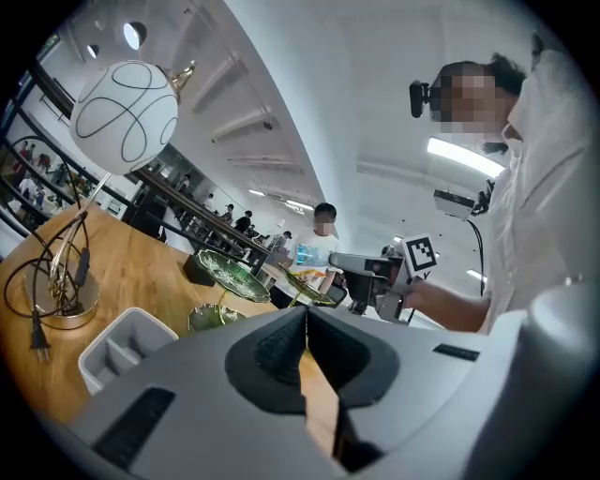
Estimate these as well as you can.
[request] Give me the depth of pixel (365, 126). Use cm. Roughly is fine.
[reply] 194 centimeters.
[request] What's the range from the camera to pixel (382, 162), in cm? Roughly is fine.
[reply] 240 centimeters.
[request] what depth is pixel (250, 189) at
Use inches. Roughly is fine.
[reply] 215 inches.
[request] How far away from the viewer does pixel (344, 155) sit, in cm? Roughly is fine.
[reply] 223 centimeters.
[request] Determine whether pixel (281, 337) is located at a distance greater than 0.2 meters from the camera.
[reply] Nope.
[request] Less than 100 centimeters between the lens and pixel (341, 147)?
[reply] Nope.
